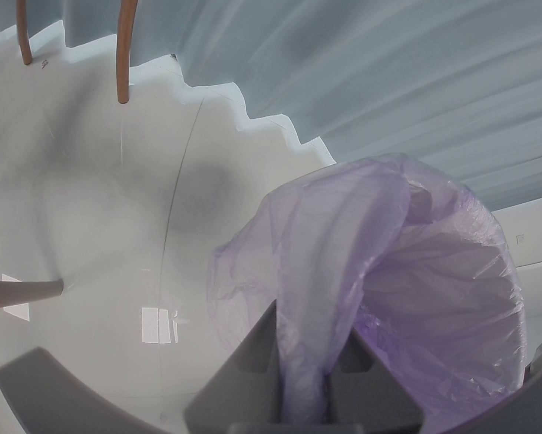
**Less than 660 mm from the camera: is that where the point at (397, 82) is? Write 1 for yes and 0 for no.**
1

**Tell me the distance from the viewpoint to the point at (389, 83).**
36.0 cm

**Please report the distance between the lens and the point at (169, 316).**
35.1 cm

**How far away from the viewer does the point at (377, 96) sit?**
39.4 cm

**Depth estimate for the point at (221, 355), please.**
39.9 cm

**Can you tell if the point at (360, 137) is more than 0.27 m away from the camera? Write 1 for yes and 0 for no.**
1

